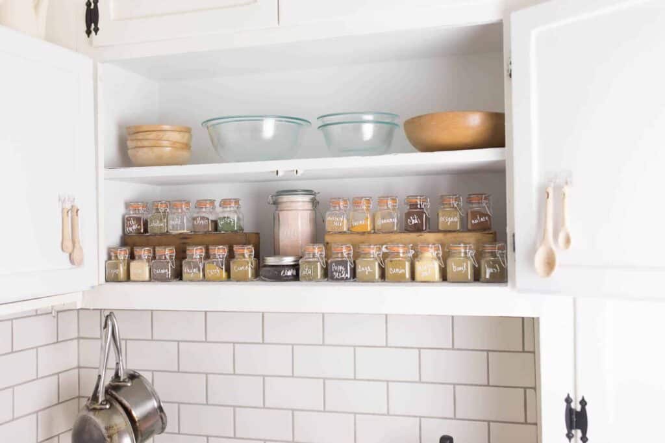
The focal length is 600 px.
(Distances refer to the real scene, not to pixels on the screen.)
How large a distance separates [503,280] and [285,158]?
2.12 ft

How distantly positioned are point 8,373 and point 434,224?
4.17 feet

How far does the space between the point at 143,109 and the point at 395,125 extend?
2.56 ft

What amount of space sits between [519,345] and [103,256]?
115 cm

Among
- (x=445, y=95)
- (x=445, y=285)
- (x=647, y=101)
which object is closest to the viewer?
(x=647, y=101)

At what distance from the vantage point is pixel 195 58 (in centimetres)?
160

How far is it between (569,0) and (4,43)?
1.19 metres

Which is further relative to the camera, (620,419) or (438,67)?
(438,67)

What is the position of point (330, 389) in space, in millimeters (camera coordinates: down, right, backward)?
(493, -7, -1761)

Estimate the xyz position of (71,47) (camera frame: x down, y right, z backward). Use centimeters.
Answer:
(-47, -71, -162)

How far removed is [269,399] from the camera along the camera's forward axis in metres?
1.80

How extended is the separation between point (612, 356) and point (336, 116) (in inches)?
33.5

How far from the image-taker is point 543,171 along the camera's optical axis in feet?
4.11

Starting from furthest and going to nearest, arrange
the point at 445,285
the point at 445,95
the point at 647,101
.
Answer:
the point at 445,95 > the point at 445,285 > the point at 647,101

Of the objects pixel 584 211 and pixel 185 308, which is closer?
pixel 584 211

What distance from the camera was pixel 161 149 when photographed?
64.1 inches

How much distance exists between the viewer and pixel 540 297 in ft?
4.31

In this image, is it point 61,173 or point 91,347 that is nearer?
point 61,173

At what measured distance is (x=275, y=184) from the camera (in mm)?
1793

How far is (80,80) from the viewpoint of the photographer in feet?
5.05

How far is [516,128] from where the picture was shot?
4.22 ft

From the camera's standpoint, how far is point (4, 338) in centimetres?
168

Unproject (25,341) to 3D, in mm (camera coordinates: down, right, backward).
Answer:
(349, -897, -1750)
